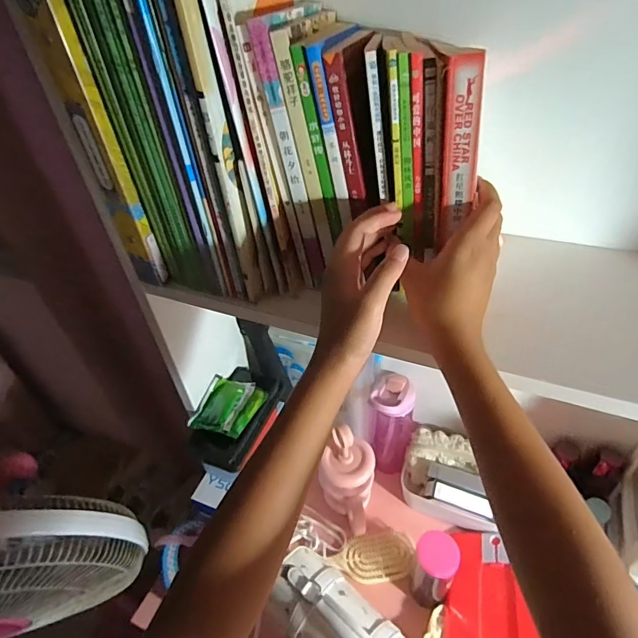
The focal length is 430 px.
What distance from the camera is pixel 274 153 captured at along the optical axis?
368mm

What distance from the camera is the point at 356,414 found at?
28.99 inches

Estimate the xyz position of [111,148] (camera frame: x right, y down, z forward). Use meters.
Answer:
(-0.178, -0.146, 0.368)

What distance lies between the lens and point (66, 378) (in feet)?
4.844

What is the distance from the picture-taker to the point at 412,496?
734 mm

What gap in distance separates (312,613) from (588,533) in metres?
0.370

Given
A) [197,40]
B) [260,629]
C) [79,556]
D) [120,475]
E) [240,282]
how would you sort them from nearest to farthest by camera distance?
[197,40] → [240,282] → [79,556] → [260,629] → [120,475]

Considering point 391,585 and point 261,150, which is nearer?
point 261,150

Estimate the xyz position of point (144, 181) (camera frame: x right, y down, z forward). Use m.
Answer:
(-0.161, -0.126, 0.396)

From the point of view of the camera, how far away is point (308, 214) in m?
0.399

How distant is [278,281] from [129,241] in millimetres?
157

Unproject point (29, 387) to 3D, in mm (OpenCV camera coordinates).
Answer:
(-1060, 250, 1578)

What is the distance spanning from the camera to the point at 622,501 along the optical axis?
0.621 m

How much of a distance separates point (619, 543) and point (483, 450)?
1.599 ft

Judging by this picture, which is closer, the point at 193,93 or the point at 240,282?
the point at 193,93

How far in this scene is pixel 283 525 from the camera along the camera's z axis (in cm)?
31.7

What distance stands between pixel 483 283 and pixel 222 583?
291mm

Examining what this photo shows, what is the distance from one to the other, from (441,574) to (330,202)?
0.503 meters

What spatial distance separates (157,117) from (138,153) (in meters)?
0.053

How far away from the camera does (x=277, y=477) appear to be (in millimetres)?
319

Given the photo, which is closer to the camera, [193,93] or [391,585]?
[193,93]

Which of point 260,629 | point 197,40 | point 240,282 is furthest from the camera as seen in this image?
point 260,629

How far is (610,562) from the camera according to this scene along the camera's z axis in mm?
243
